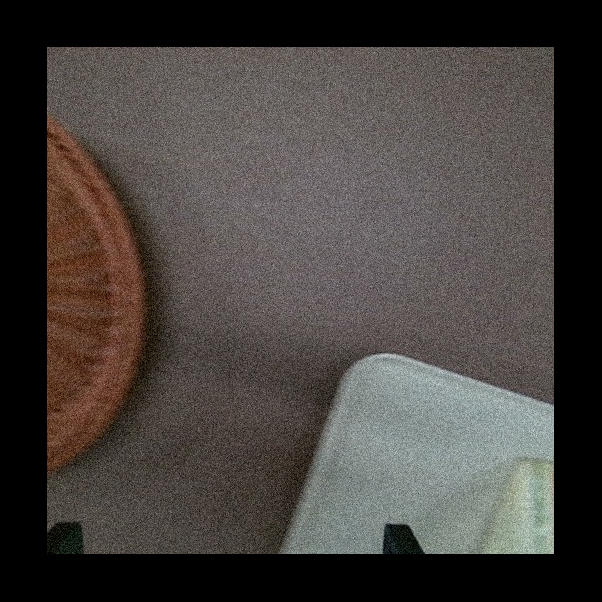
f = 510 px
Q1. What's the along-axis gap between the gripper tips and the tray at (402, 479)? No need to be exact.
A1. 23 cm

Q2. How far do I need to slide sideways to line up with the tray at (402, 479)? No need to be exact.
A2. Right 11 cm

